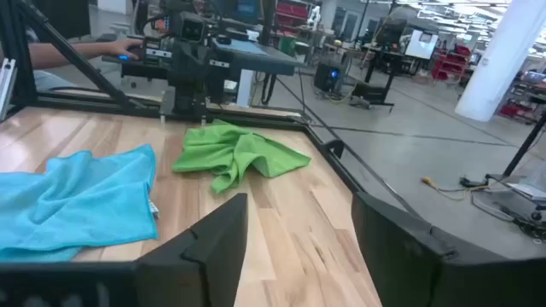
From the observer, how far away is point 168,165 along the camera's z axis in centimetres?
55.2

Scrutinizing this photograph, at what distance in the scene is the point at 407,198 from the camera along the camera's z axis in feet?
7.970

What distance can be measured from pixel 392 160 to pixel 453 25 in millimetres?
3281

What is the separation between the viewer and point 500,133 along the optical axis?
4.624 meters

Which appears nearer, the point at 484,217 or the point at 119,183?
the point at 119,183

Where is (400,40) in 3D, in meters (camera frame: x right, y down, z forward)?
(2.039, -1.837, 4.433)

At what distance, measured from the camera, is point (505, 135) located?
453.4cm

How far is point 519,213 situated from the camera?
2.586 metres

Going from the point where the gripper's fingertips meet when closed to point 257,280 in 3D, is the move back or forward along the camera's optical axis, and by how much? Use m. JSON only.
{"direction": "forward", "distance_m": 0.248}

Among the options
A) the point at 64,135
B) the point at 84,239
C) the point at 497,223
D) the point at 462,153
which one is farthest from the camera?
the point at 462,153

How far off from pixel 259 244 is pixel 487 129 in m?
5.920

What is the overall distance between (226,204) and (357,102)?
15.890ft

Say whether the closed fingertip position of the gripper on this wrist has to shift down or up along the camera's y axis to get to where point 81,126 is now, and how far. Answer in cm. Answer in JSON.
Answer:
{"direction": "up", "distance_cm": 8.1}

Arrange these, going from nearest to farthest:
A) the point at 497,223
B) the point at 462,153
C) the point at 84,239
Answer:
the point at 84,239
the point at 497,223
the point at 462,153

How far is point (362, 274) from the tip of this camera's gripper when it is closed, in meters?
0.354

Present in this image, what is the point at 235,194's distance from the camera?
51.3cm

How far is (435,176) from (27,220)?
10.828 feet

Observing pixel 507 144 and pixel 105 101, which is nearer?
pixel 105 101

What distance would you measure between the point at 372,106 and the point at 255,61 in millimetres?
4066

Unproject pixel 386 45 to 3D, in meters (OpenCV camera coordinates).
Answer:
(1.851, -1.786, 4.517)

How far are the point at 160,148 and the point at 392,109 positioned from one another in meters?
4.847

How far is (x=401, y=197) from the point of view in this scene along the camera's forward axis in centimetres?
241.7

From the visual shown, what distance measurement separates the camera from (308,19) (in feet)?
15.142

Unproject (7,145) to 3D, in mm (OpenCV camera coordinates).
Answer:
(-485, -17, 499)

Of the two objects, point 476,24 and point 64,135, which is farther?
point 476,24

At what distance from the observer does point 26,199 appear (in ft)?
1.270

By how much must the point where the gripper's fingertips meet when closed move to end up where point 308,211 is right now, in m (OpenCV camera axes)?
(0.053, 0.086, 0.399)
